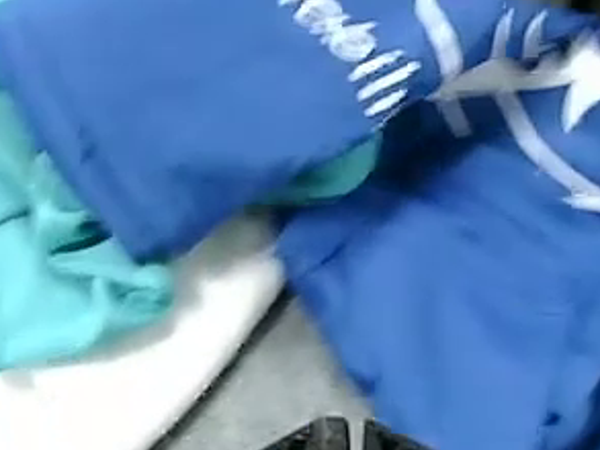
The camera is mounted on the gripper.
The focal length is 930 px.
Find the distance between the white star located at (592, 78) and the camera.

32.2 cm

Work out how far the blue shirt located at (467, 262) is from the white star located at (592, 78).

8.0 cm

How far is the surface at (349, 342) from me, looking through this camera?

29.8 cm

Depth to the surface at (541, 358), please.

28.3 cm

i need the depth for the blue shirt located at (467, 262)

30.9 cm

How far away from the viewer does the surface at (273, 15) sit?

30.5 cm

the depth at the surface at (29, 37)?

30.0 cm

